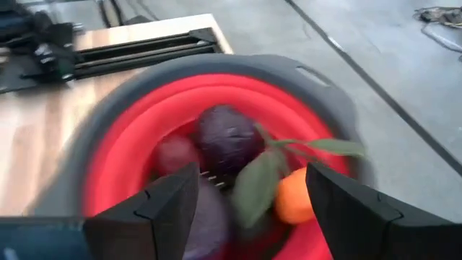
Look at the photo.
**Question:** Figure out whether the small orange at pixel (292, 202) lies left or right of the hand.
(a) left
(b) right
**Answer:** b

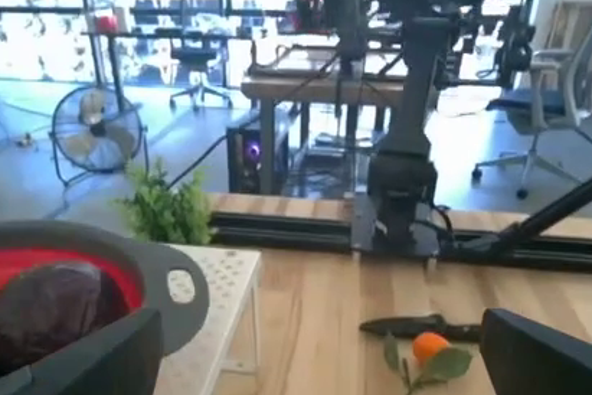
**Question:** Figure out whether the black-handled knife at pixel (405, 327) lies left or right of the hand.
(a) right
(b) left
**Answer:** a

